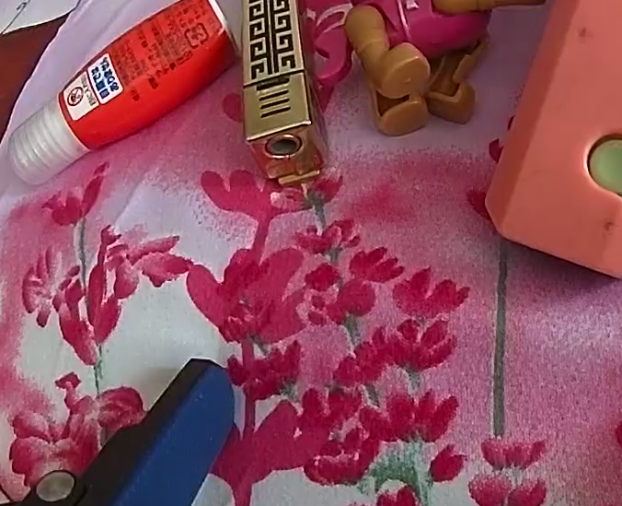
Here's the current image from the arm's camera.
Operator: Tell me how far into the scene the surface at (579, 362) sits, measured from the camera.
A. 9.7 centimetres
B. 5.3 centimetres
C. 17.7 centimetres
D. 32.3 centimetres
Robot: A.
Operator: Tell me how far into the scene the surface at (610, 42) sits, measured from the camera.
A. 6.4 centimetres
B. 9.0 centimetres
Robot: B.
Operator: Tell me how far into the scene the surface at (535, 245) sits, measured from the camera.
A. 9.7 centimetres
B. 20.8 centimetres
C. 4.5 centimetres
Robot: A.
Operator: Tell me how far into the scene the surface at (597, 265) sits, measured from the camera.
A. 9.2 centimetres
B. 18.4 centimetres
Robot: A.
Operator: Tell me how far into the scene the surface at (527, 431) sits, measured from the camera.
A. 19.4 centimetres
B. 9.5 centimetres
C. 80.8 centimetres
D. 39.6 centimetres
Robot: B.
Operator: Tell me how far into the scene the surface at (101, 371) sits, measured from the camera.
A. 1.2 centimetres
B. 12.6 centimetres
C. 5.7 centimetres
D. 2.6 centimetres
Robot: B.
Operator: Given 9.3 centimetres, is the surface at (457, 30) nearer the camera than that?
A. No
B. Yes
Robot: A.
